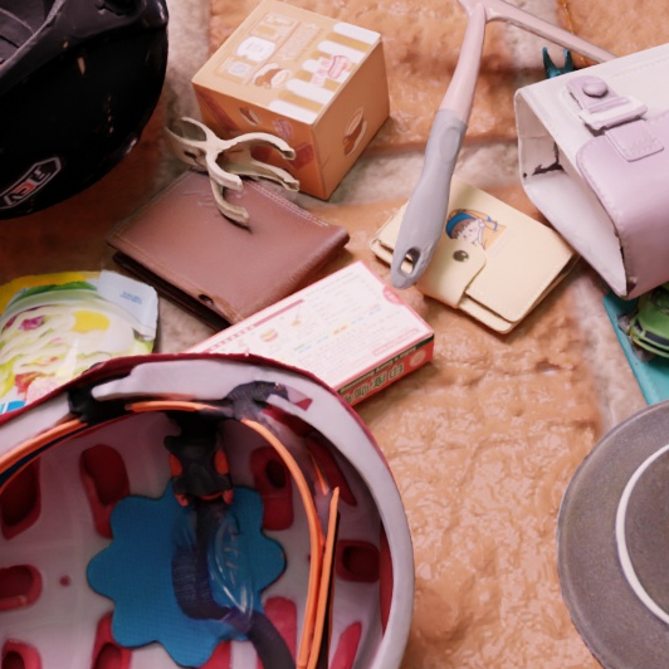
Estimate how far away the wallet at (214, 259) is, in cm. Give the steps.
Endpoints: (108, 242), (348, 234)
Real size: about 15.5 cm
Apparent size = sqrt((348 - 108)^2 + (242 - 234)^2) = 240 px
Focal length: about 1150 px
Distance = focal length * real size / apparent size = 1150 * 15.5 / 240 = 74.3 cm
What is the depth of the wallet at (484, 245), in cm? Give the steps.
Endpoints: (396, 212), (546, 295)
Real size: about 11.0 cm
Apparent size = sqrt((546 - 396)^2 + (295 - 212)^2) = 171 px
Distance = focal length * real size / apparent size = 1150 * 11.0 / 171 = 74.0 cm
